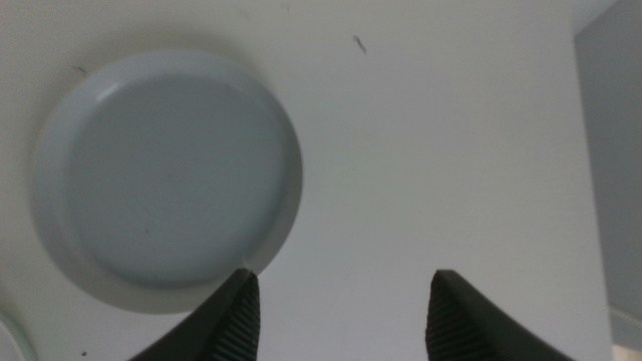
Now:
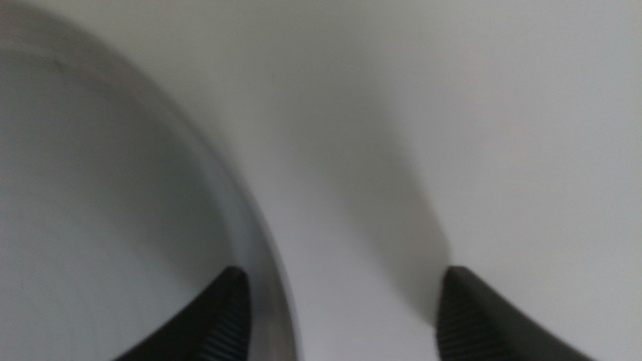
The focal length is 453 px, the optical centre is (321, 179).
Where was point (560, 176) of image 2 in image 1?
[407, 145]
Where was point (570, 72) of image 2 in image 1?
[413, 111]
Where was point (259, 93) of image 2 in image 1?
[305, 99]
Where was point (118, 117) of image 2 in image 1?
[250, 98]
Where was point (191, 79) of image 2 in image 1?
[280, 90]
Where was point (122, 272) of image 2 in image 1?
[236, 159]
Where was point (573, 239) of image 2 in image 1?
[409, 167]
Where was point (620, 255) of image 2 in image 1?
[425, 175]
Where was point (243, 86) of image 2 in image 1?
[300, 96]
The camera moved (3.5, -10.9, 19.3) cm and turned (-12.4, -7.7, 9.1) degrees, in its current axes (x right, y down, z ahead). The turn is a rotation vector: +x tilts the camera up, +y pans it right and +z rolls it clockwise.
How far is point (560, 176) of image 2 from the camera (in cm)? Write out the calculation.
In image 1: (407, 145)
Lens distortion: small
With the camera's turn undone = (407, 145) rotated by (12.4, 7.7, -9.1) degrees = (462, 21)
Shift in y = 21 - 176 = -155 px
Pixels from centre = 21 - 179 = -158 px
Depth = (focal length * move down - pixels from centre * move ahead) / shift = (453 * (-10.9) - (-158) * 19.3) / (-155) = (-4937.7 - (-3049.4)) / (-155) = -1888.3 / (-155) = 12.2 cm
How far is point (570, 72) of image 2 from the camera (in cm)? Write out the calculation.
In image 1: (413, 111)
Lens distortion: small
With the camera's turn undone = (413, 111) rotated by (12.4, 7.7, -9.1) degrees = (465, -19)
Shift in x = 465 - 570 = -105 px
Pixels from centre = 465 - 321 = 144 px
Depth = (focal length * move right - pixels from centre * move ahead) / shift = (453 * 3.5 - 144 * 19.3) / (-105) = (1585.5 - 2779.2) / (-105) = -1193.7 / (-105) = 11.4 cm
